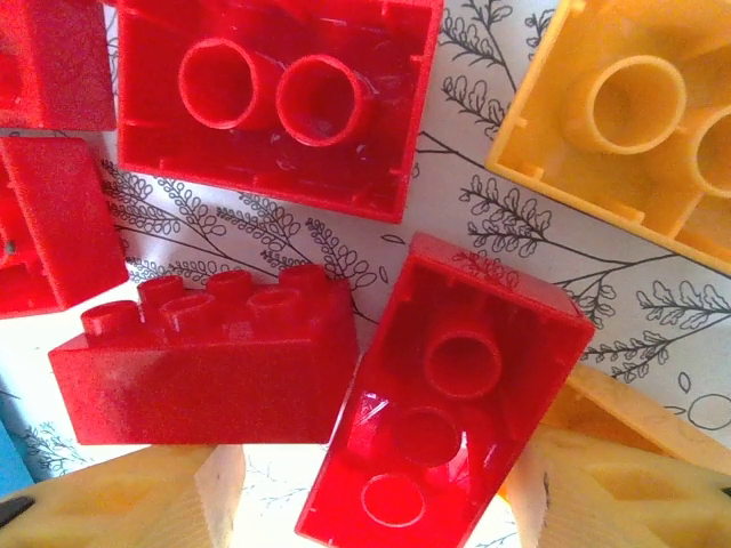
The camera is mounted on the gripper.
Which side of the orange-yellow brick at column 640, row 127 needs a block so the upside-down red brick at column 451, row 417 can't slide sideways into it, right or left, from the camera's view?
left
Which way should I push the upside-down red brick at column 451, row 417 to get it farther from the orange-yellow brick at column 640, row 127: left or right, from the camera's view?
left
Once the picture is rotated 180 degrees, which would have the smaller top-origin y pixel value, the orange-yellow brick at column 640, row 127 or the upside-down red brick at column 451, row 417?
the upside-down red brick
